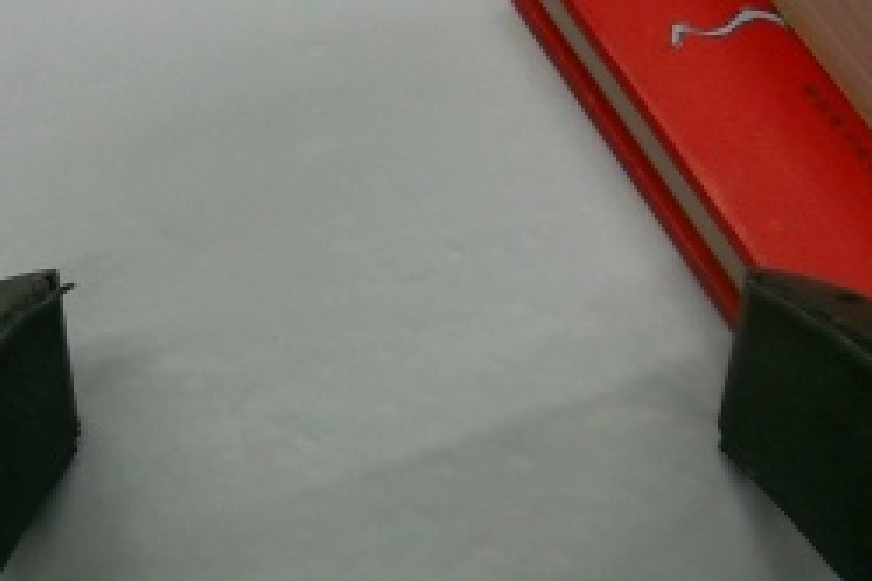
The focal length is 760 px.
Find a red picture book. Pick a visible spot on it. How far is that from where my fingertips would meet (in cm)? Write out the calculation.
Where the fingertips would meet: pixel (404, 302), depth ≈ 11.4 cm
Red picture book: pixel (775, 190), depth ≈ 10.2 cm
Ahead = object depth - fingertip depth = 10.2 - 11.4 = -1.2 cm
Right of the fingertips ≈ 4.9 cm
Down from the fingertips ≈ -1.6 cm
Distance = √(ahead² + right² + down²) = √((-1.2)² + 4.9² + (-1.6)²) = 5.3 cm
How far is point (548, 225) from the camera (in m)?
0.113
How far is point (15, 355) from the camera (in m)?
0.075
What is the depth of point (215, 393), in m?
0.102
